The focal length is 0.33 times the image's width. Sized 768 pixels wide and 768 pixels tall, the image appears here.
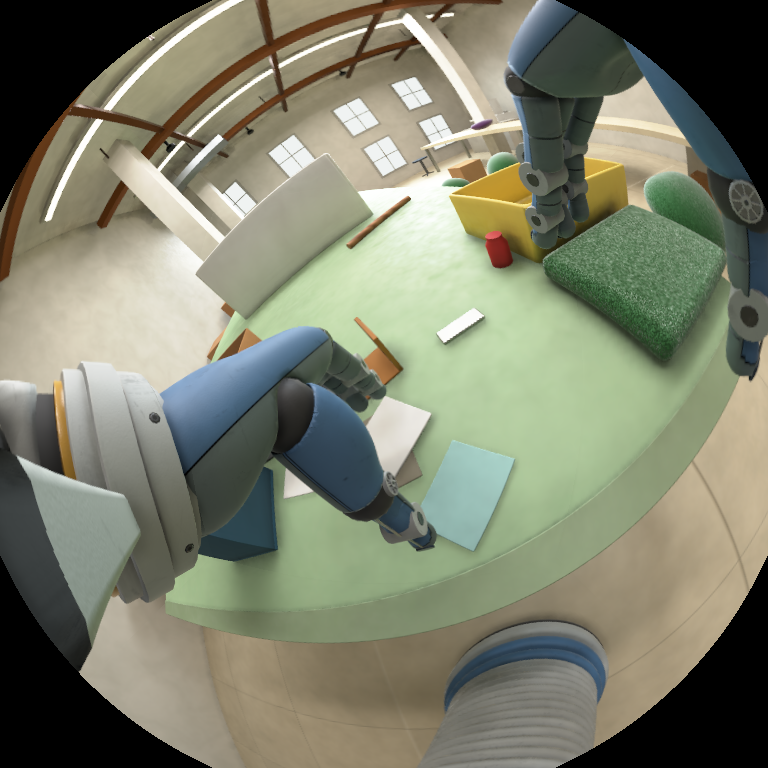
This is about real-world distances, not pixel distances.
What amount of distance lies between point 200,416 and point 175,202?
157.76 inches

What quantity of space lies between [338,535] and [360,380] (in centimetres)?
24.5

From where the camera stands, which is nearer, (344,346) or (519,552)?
(519,552)

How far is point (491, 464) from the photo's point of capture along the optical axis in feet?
0.91

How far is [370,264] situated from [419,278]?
0.30m

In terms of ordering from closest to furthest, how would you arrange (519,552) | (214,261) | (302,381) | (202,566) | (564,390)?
1. (302,381)
2. (519,552)
3. (564,390)
4. (202,566)
5. (214,261)

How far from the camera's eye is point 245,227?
112.6 centimetres

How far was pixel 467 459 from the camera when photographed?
0.977ft

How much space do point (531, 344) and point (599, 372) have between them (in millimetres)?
114

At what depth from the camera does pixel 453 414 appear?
34.8 cm

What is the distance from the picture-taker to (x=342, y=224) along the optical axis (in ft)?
4.25

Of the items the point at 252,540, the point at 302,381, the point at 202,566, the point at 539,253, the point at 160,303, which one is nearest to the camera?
the point at 302,381

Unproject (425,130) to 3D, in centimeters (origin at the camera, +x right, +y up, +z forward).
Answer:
(126.0, 769.5, 485.7)

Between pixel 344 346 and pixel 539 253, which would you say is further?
pixel 344 346

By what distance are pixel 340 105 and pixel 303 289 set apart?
7.91 metres

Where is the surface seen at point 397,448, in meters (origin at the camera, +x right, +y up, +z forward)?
(0.020, -0.094, 0.359)

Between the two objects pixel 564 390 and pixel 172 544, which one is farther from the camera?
pixel 564 390

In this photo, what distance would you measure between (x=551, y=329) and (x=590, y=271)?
122mm

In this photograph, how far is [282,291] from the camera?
1.33 metres

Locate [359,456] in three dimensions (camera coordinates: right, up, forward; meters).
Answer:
(-0.013, -0.037, 0.126)

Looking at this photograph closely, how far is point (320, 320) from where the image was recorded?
0.77 metres

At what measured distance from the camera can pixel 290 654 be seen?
0.80 metres

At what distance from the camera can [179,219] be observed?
2.06m
